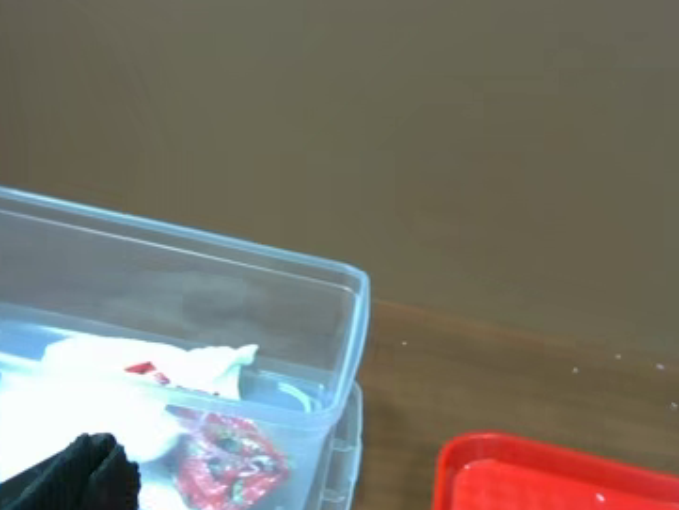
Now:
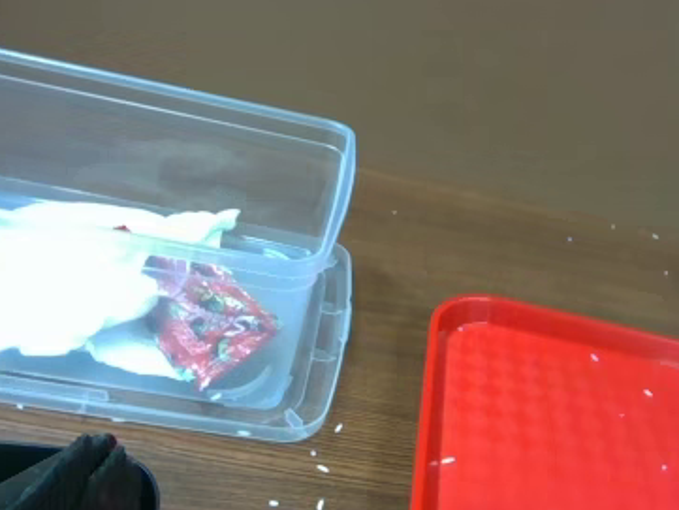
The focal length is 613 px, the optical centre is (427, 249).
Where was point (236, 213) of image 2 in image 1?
[254, 348]
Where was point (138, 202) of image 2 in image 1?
[162, 335]
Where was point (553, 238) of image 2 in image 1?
[559, 369]
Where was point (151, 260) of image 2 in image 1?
[171, 407]
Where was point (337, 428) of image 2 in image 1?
out of view
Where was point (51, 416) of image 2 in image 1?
out of view
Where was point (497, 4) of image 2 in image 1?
[502, 151]
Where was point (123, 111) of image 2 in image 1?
[156, 253]
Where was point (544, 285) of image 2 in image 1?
[550, 419]
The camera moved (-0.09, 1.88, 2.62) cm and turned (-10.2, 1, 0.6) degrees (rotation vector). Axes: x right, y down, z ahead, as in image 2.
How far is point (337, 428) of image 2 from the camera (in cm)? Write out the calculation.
Same point in image 1: out of view, so can't triangulate
Depth by eye ~ 31.9 cm
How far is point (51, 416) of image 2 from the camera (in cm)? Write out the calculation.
Same point in image 1: out of view, so can't triangulate
Depth by eye ~ 28.3 cm
